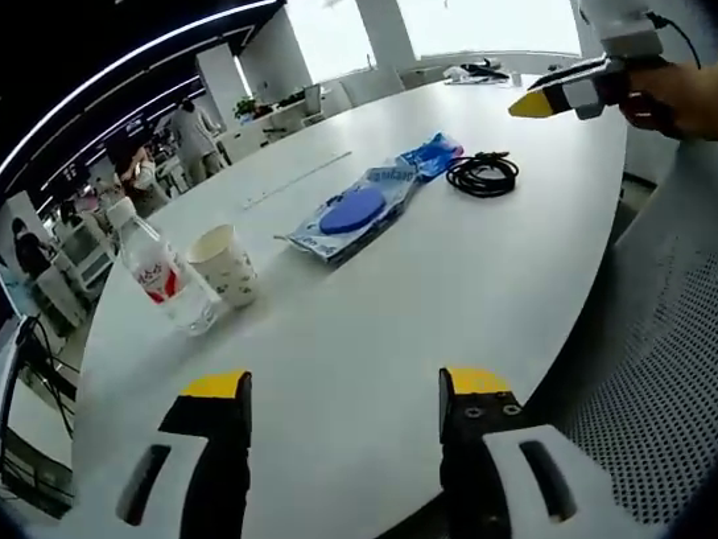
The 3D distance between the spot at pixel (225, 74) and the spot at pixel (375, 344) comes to 6.22 m.
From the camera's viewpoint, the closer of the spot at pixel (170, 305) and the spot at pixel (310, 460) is the spot at pixel (310, 460).
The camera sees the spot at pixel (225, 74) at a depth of 4.16 m.
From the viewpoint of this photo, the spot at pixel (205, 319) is 0.29 m away.
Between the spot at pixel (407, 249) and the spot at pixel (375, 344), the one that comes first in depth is the spot at pixel (375, 344).
